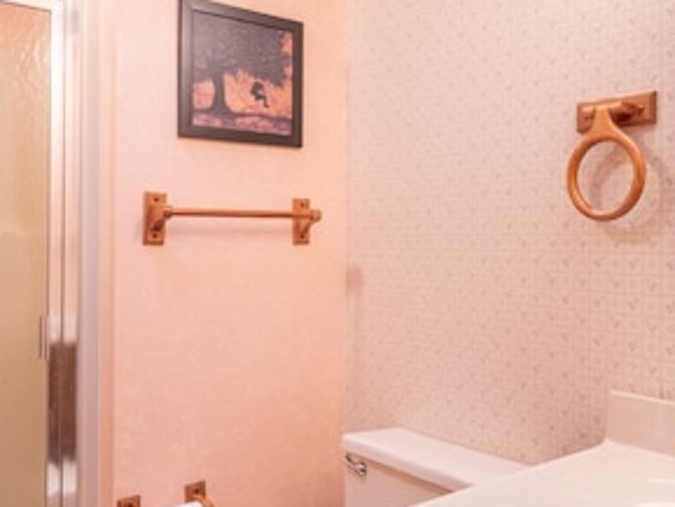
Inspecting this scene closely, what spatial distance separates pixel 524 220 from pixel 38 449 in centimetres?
133

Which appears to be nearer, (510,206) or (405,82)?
(510,206)

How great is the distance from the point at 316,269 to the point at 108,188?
0.59 m

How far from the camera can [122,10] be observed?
1661 millimetres

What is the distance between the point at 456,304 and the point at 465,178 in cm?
30

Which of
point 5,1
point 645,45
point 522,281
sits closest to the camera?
point 645,45

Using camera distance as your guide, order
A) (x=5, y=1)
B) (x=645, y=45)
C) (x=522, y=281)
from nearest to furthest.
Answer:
(x=645, y=45), (x=522, y=281), (x=5, y=1)

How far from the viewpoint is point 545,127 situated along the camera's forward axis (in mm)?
1411

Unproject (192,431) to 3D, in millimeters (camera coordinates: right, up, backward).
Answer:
(-351, -440, -1773)

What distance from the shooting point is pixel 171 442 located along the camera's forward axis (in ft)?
5.72

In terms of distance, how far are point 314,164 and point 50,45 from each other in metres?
0.74

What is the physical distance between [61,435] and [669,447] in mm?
1423

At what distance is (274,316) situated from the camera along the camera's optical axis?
1900mm

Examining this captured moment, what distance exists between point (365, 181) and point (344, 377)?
57cm

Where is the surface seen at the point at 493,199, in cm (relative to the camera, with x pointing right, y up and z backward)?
(36, 12, -154)

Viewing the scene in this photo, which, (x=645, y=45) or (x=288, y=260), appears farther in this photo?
(x=288, y=260)

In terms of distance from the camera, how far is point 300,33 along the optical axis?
1.91 metres

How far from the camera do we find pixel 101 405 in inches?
69.2

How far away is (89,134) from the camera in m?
1.78

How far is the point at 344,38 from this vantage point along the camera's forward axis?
201cm

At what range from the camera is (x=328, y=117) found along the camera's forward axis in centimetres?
200

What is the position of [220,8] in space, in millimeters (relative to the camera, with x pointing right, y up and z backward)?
(-289, 628, -1777)

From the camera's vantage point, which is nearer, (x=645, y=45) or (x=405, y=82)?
(x=645, y=45)
